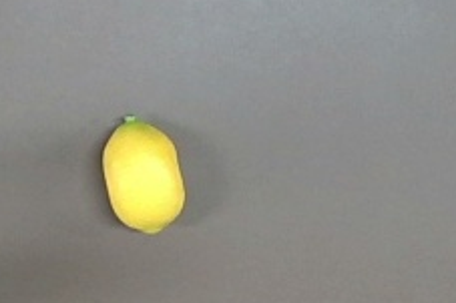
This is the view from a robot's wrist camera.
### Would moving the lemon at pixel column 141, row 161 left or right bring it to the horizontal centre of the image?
right

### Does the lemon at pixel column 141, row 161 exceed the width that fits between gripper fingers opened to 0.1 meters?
No.

